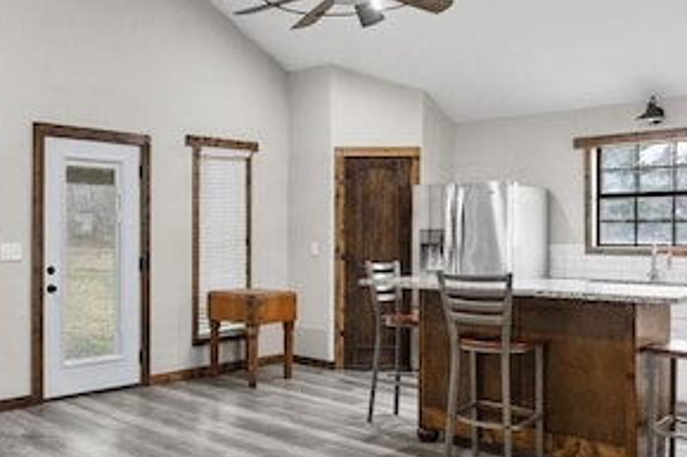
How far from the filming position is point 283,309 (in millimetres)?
6821

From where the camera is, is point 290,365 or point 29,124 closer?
point 29,124

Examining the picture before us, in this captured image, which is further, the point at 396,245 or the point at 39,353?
the point at 396,245

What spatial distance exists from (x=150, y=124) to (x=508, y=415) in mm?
3901

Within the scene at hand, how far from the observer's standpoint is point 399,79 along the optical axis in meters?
7.76

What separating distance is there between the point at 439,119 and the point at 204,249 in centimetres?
273

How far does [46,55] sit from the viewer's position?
5.74m

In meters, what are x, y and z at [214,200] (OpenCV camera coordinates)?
(-1.19, -0.26, 7.14)

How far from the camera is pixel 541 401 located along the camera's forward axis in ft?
14.1

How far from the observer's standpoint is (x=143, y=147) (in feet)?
21.1

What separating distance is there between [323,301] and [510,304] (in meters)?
3.66

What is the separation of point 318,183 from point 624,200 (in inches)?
103

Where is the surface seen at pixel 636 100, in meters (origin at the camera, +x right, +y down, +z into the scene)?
(2.33, -1.01, 7.21)

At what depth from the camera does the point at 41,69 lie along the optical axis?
5697 millimetres

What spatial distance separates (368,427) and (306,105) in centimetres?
366

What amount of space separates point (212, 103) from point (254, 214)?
1.12 meters

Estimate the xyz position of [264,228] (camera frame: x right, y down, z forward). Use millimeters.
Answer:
(-784, 5, 7608)

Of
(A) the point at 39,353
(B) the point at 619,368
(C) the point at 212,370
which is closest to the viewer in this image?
(B) the point at 619,368

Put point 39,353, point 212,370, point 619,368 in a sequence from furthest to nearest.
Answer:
point 212,370 → point 39,353 → point 619,368

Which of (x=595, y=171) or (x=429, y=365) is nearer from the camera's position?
(x=429, y=365)

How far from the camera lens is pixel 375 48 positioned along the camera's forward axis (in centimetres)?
731

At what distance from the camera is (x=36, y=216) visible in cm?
556

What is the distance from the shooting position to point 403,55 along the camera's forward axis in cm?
736
